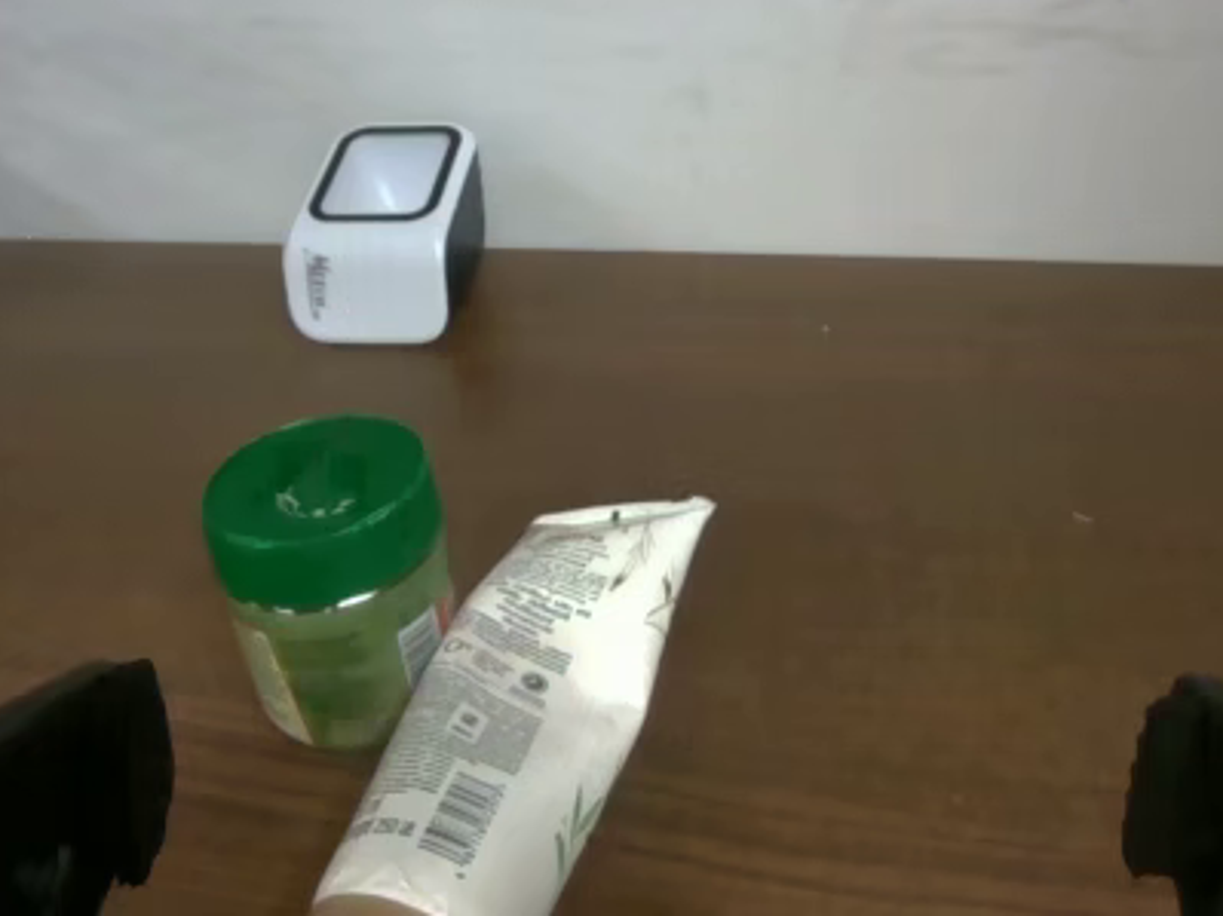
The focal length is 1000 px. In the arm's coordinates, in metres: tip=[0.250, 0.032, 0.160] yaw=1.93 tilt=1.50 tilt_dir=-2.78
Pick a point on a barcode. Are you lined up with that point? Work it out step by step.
Barcode: pixel (470, 804)
Going straight down, the gripper lands: below the picture
Offset right in the picture ≈ -0.048 m
Offset up in the picture ≈ 0.091 m
Picture right, in the arm's axes = (cos(yaw), sin(yaw)) = (cos(1.93), sin(1.93)) = (-0.352, 0.936)
Picture up, in the arm's axes = (-sin(yaw), cos(yaw)) = (-0.936, -0.352)
Move = offset right × picture right + offset up × picture up = -0.048 × (-0.352, 0.936) + 0.091 × (-0.936, -0.352) = (-0.068, -0.077) m
Goal = tip + move = (0.250, 0.032) + (-0.068, -0.077) = (0.182, -0.045) m
Distance to move = √((-0.068)² + (-0.077)²) = 0.103 m
Lined up (within 0.02 m)? 0.103 ≥ 0.02, so no
